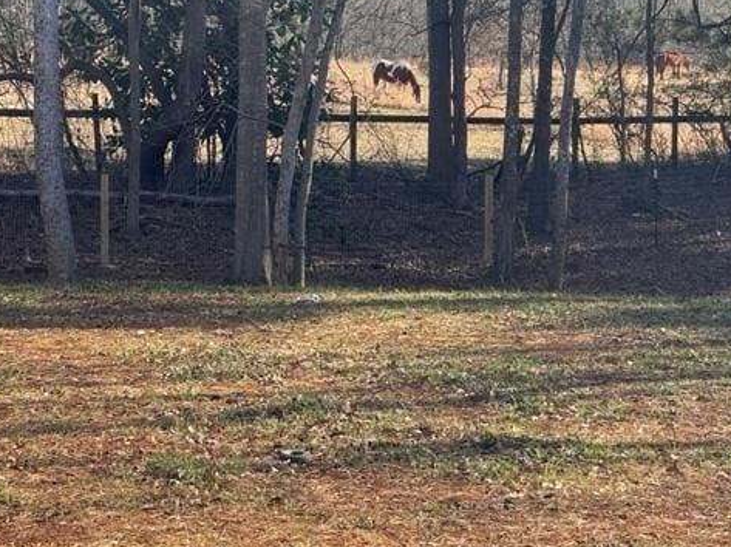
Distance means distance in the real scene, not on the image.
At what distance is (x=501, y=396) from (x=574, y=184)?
693 inches

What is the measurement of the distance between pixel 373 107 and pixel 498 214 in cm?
998

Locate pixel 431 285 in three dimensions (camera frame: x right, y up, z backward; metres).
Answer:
(0.86, -0.15, -18.08)

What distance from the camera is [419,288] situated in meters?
17.6

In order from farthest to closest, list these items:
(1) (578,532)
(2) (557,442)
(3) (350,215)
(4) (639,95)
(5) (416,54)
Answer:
1. (5) (416,54)
2. (4) (639,95)
3. (3) (350,215)
4. (2) (557,442)
5. (1) (578,532)

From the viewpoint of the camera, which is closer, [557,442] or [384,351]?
[557,442]

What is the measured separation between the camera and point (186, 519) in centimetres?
613

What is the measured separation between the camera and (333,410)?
842 centimetres

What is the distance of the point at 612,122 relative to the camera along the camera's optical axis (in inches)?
1025

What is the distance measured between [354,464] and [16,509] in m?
1.78

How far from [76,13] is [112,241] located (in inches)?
161

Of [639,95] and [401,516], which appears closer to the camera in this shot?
[401,516]

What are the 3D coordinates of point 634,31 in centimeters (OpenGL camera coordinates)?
(514, 463, -2680)

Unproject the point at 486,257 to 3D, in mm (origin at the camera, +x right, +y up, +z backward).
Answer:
(1655, 223, -19225)

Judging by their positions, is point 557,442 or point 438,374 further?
point 438,374

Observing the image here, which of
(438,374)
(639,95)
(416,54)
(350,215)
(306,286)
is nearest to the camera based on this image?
(438,374)

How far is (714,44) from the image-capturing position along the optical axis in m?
26.7

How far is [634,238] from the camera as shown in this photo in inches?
864

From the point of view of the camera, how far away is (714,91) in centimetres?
2736

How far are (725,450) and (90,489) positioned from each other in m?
3.44

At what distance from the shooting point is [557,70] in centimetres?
3953

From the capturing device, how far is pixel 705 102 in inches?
1090

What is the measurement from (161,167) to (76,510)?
614 inches
